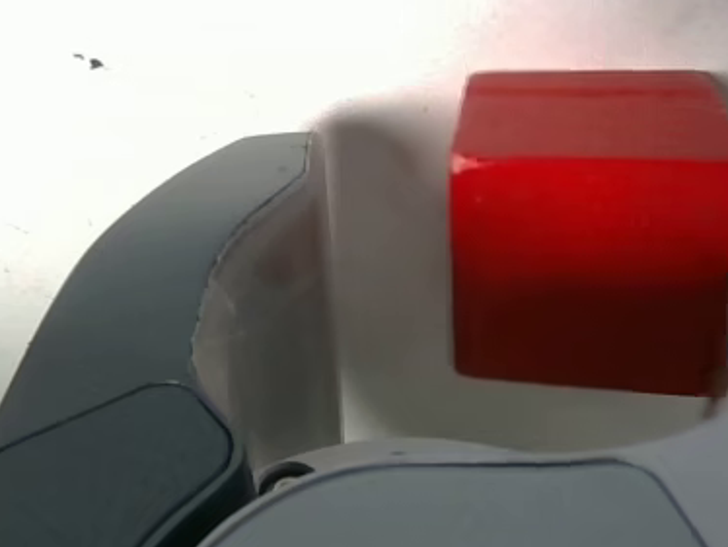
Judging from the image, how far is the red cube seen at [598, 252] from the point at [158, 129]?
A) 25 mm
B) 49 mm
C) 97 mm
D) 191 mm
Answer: C
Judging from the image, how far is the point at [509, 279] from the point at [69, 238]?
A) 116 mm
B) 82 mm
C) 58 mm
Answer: A
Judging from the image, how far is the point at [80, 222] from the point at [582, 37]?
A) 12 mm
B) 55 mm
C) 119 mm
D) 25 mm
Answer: C
